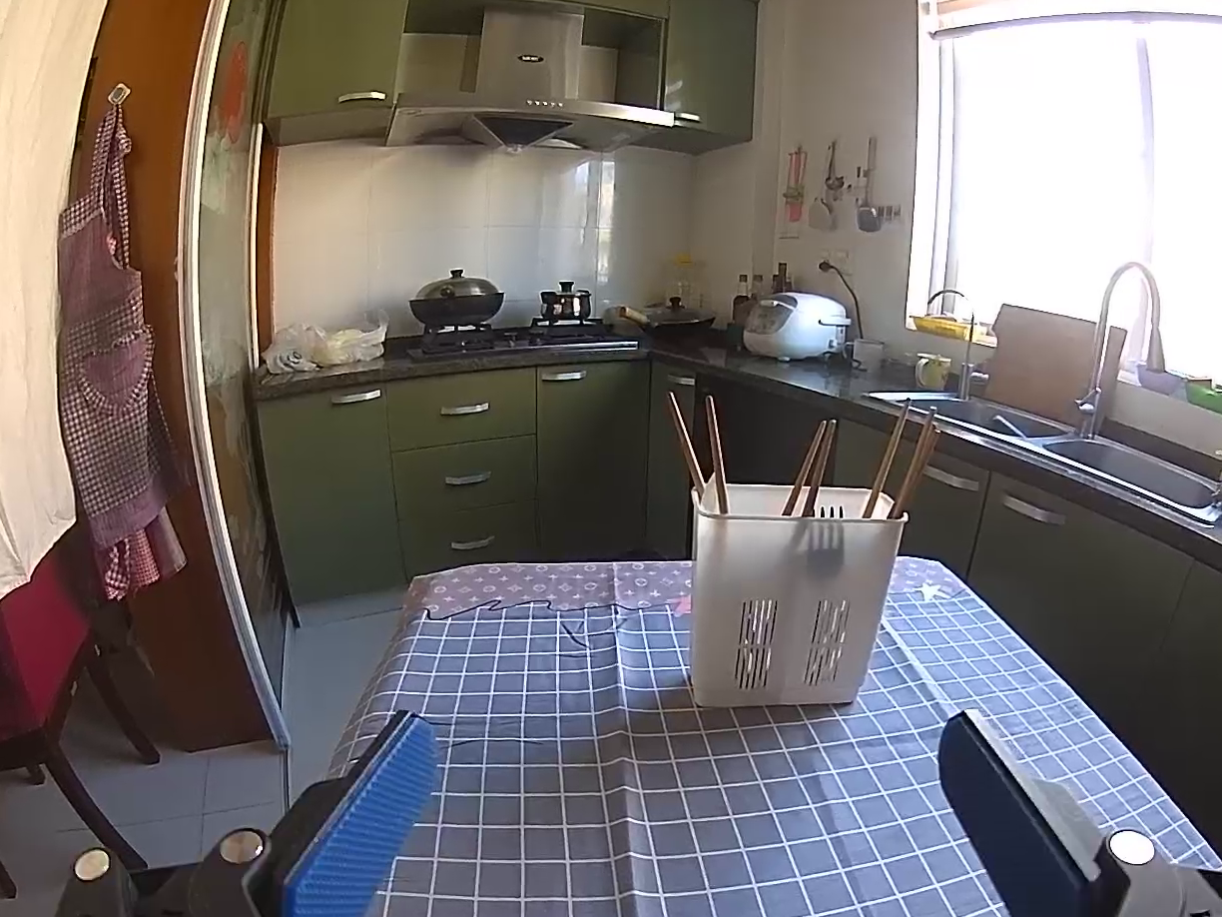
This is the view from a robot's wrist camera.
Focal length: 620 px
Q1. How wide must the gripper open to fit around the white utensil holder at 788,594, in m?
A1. 0.136 meters.

